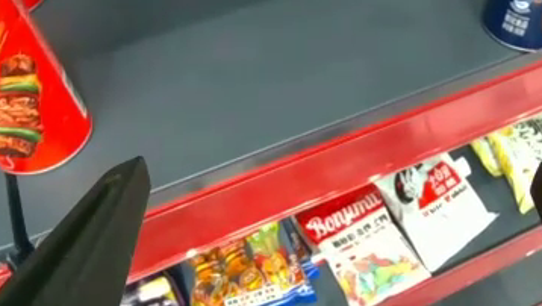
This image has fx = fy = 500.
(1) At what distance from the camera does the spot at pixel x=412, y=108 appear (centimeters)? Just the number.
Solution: 32.9
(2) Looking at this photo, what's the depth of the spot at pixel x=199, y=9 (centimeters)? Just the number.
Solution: 41.1
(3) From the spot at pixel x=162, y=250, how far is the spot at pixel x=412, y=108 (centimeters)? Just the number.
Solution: 18.5
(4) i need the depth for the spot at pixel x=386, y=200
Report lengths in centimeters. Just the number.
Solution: 72.2
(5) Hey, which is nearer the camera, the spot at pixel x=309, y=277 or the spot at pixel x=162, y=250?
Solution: spot at pixel x=162, y=250
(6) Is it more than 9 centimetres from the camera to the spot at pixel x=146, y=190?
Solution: Yep
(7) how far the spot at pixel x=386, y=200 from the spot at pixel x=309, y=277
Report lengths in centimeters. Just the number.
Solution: 16.2
